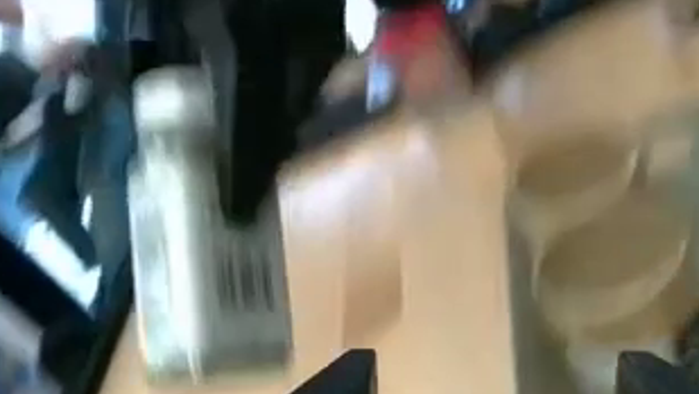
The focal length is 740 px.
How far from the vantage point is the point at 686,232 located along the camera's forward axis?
24.4 centimetres

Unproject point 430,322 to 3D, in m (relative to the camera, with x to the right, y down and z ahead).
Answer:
(0.052, 0.080, 0.457)

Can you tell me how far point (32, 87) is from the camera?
7.234 feet

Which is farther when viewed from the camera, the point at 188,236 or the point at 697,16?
the point at 697,16

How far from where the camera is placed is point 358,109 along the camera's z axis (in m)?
0.74

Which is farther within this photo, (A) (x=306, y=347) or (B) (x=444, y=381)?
(A) (x=306, y=347)

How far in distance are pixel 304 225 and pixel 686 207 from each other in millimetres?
348

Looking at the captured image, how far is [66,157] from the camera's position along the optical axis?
258.8cm

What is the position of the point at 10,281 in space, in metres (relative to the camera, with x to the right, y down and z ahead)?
(-0.634, 0.162, 1.415)

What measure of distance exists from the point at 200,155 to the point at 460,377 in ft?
0.72

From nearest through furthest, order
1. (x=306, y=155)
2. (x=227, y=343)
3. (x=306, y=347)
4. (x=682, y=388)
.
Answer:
(x=682, y=388), (x=227, y=343), (x=306, y=347), (x=306, y=155)

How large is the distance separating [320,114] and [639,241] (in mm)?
563

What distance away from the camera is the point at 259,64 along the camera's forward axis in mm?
259

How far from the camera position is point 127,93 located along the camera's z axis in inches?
12.13

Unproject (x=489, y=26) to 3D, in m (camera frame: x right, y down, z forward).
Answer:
(0.136, -0.163, 0.710)

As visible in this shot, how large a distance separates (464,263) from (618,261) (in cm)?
23.5

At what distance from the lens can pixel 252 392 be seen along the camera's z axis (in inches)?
19.75

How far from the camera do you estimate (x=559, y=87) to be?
59.2 cm

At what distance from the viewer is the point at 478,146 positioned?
23.27 inches

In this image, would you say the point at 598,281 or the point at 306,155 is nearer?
the point at 598,281

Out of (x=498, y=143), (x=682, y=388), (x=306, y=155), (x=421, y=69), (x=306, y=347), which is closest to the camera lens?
(x=682, y=388)

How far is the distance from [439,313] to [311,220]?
8.42 inches

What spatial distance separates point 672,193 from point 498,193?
16.6 centimetres
